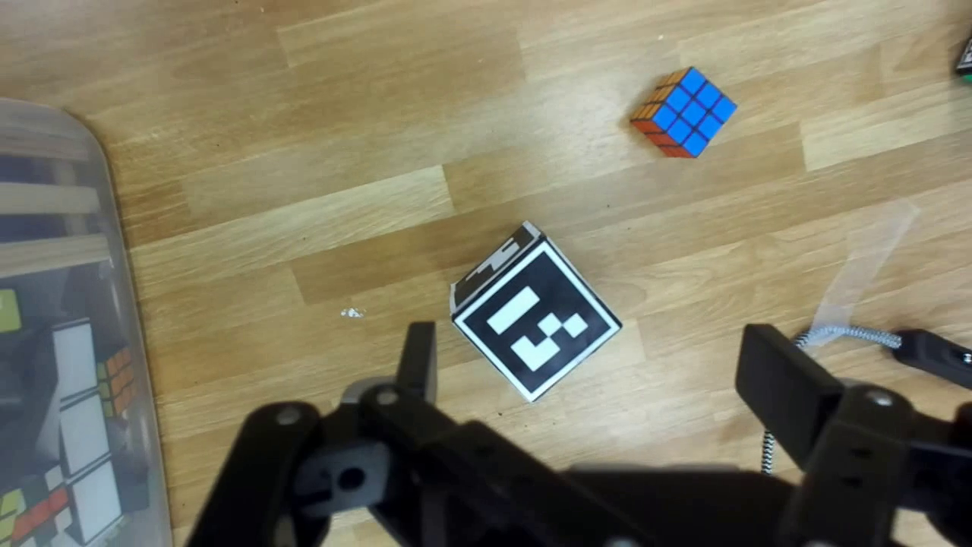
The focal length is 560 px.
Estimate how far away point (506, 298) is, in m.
0.233
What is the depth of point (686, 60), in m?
0.280
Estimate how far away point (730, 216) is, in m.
0.300
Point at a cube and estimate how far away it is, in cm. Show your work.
Location: (538, 320)
Opposite edges: (484, 353), (577, 272)
Apparent size = √((577 − 484)² + (353 − 272)²) = 123 px
True size ≈ 5.2 cm
Distance = focal length × true size ÷ apparent size = 560 × 5.2 ÷ 123 = 23.7 cm
